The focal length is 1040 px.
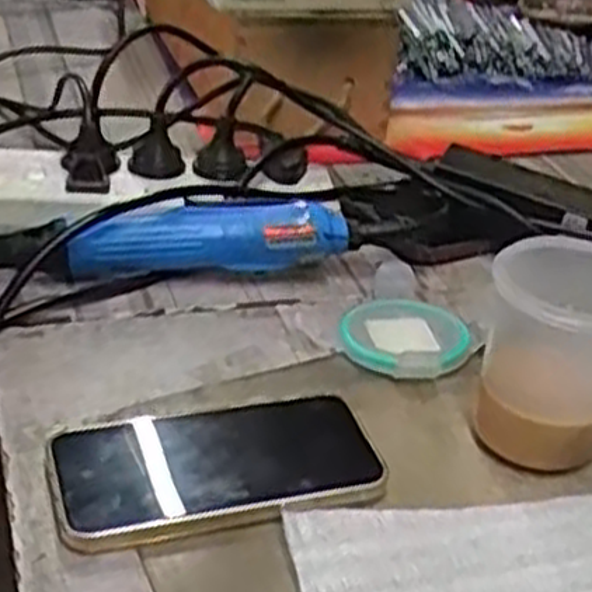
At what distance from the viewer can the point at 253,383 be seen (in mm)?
537

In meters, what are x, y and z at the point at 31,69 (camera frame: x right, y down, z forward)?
(-0.203, -0.174, 0.825)

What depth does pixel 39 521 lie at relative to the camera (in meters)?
0.452

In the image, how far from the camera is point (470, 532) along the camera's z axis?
45.2 centimetres

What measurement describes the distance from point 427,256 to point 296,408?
0.180m

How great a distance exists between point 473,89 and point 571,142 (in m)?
0.115

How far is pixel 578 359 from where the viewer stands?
470 mm

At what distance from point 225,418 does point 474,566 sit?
140 millimetres

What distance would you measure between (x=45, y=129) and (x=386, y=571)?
424 millimetres

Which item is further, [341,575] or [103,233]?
[103,233]

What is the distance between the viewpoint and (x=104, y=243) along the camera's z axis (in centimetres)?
58.6

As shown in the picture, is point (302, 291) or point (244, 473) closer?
point (244, 473)

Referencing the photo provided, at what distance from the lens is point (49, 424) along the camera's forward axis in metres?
0.496

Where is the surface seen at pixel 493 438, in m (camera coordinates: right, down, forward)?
(0.096, 0.069, 0.503)

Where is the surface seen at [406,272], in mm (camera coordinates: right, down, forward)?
(66, -14, 619)

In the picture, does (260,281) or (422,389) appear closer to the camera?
(422,389)

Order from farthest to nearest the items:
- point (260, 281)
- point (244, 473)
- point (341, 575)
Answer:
point (260, 281) → point (244, 473) → point (341, 575)

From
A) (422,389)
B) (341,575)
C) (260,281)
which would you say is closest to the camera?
(341,575)

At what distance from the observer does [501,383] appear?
490mm

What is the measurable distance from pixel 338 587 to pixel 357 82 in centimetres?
43.1

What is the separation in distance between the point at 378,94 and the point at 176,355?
0.301m

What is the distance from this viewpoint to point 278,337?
572 mm

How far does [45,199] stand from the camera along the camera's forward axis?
2.104ft
